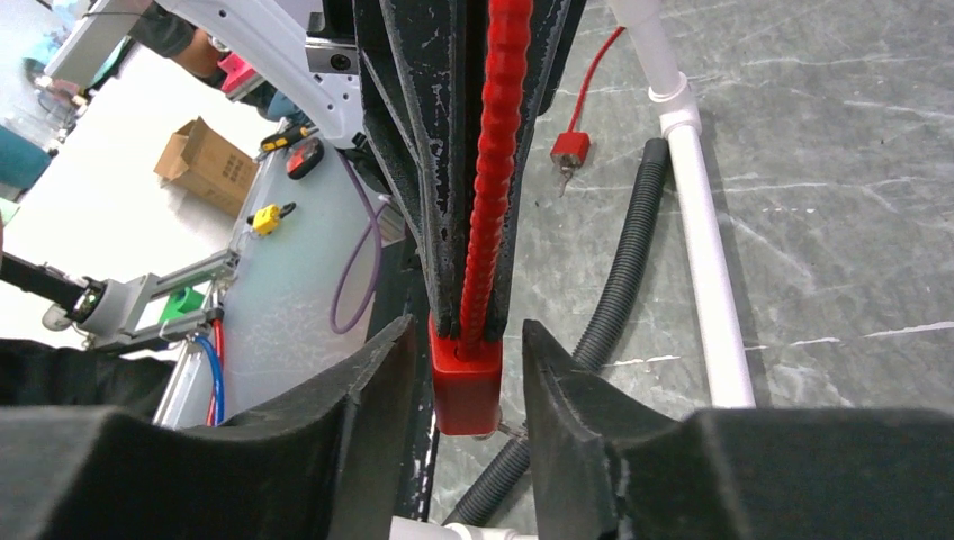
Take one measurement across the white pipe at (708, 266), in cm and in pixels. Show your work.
Physical size ≈ 2.4 cm
Endpoints: (691, 270), (726, 264)
Apparent size = √((726 - 691)² + (270 - 264)²) = 36 px
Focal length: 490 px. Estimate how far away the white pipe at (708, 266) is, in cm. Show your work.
Distance = focal length · physical size / apparent size = 490 · 2.4 / 36 = 32.7 cm
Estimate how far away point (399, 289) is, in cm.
57.2
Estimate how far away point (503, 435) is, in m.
0.410
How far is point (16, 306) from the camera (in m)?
1.507
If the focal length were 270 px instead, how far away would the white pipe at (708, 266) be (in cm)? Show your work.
Distance = focal length · physical size / apparent size = 270 · 2.4 / 36 = 18.0 cm
